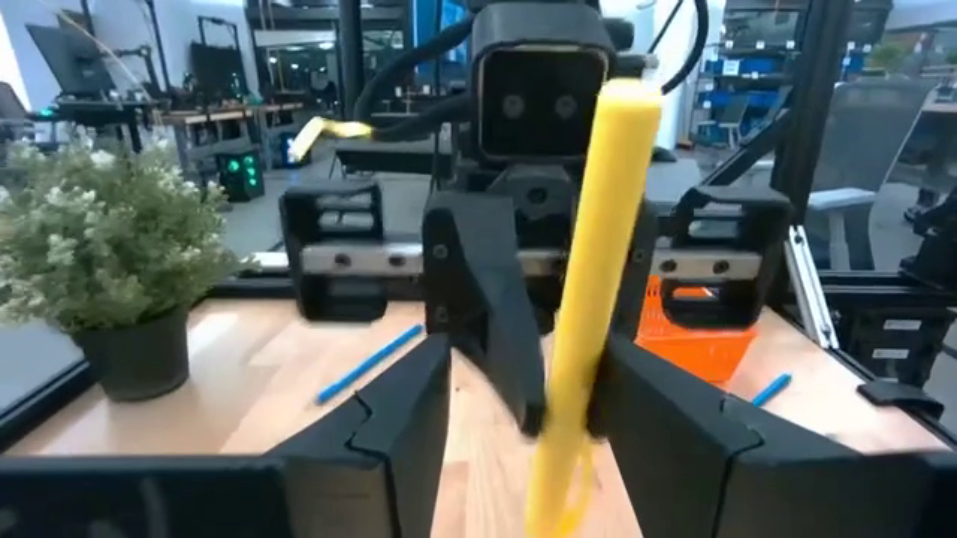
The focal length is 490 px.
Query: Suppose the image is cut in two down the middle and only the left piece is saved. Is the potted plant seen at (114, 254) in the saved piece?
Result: yes
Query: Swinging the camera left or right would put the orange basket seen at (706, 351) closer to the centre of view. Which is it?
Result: right
